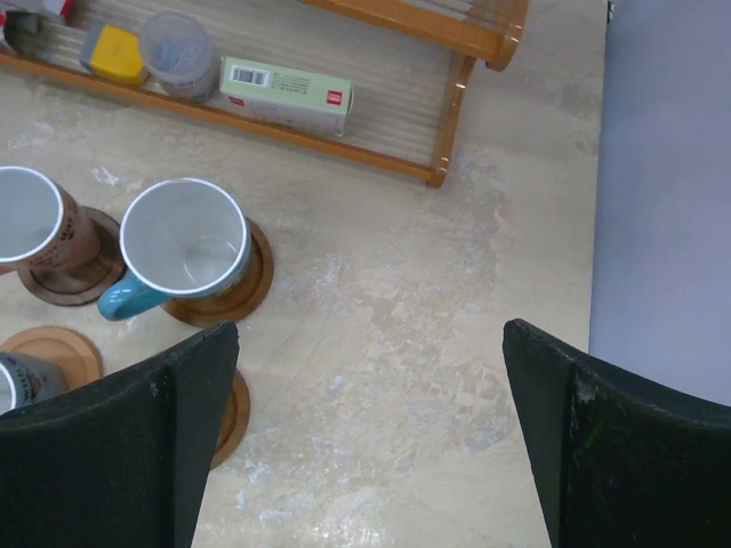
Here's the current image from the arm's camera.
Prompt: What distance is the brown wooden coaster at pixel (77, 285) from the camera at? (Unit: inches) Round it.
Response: About 15in

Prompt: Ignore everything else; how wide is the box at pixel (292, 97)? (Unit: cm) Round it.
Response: About 5cm

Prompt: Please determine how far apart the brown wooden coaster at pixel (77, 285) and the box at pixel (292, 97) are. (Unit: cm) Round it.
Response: About 25cm

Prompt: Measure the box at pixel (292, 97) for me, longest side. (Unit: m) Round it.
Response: About 0.11m

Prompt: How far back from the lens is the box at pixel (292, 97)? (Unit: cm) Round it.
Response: About 39cm

